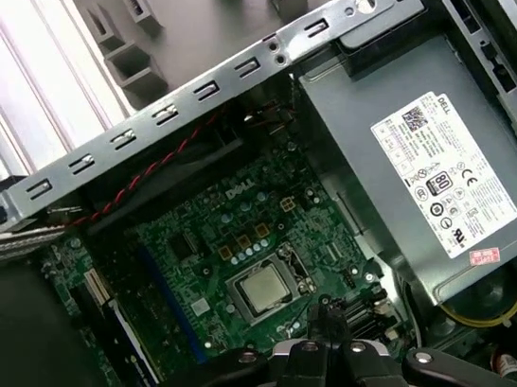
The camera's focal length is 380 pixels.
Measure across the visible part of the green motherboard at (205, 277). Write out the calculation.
Physical size ≈ 18.0 cm
Opposite edges: (126, 315), (339, 214)
Apparent size = sqrt((339 - 126)^2 + (315 - 214)^2) = 236 px
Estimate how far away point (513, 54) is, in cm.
18.0
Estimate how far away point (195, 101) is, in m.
0.174
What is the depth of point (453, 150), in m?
0.190
